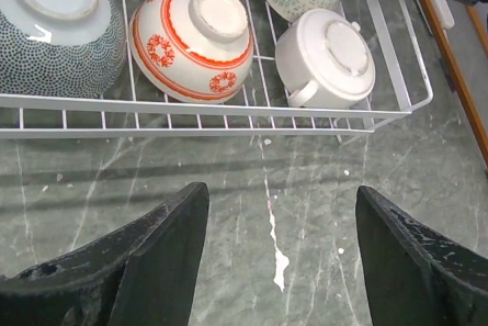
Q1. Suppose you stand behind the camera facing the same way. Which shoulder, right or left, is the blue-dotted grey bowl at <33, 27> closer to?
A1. left

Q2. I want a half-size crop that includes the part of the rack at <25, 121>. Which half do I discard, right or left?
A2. right

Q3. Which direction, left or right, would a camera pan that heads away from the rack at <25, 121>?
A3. right

